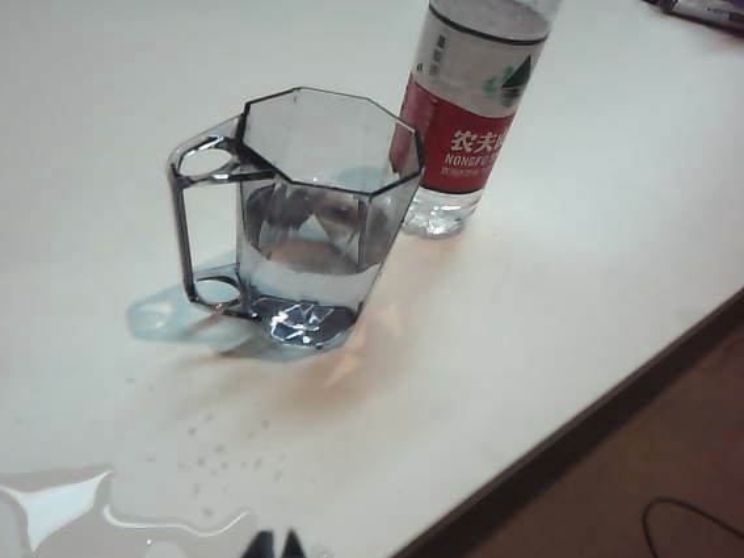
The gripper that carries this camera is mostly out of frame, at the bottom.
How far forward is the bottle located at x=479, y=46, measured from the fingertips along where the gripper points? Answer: Still 26.7 cm.
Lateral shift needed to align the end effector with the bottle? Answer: 8.0 cm right or so.
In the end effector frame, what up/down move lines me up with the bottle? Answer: 5.2 cm up in the wrist view.
